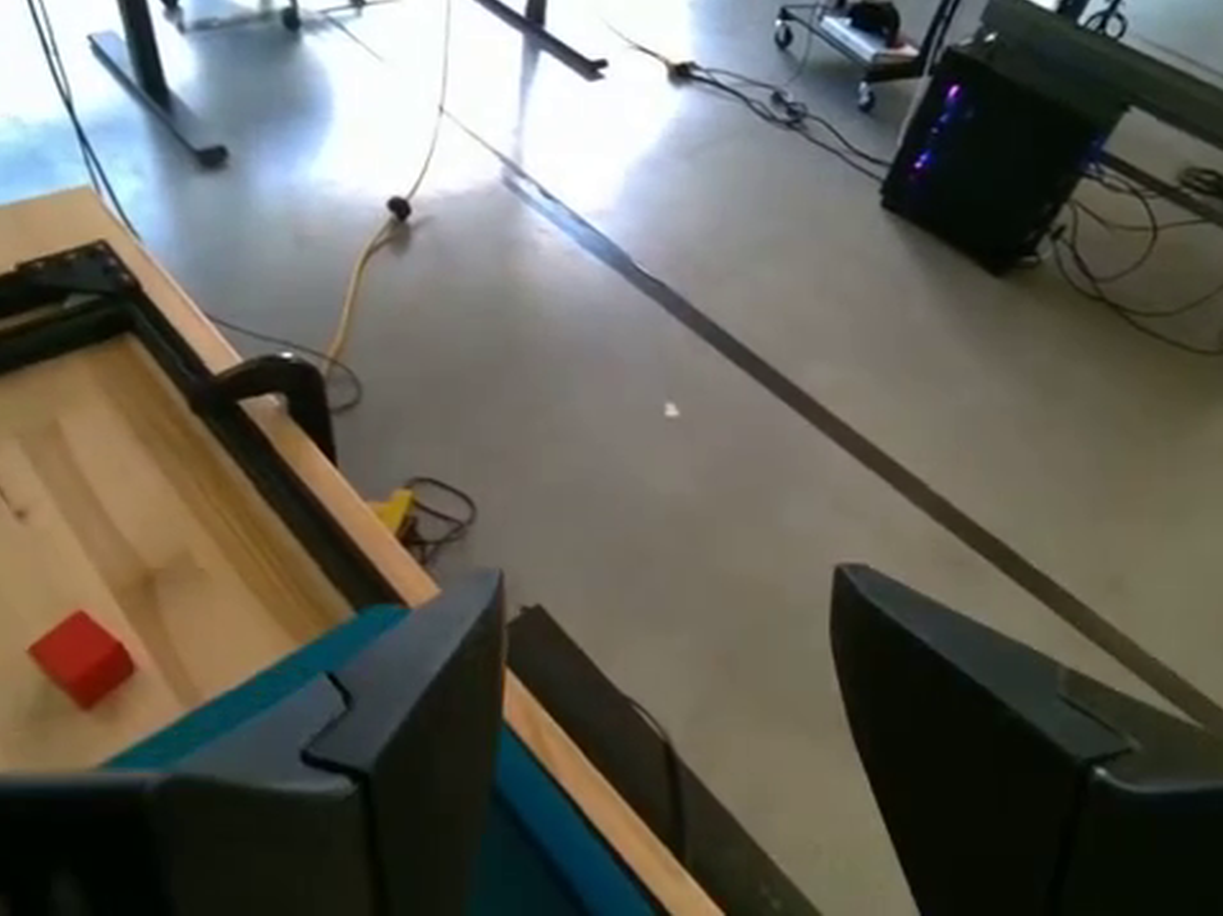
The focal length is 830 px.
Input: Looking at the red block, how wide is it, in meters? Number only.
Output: 0.039
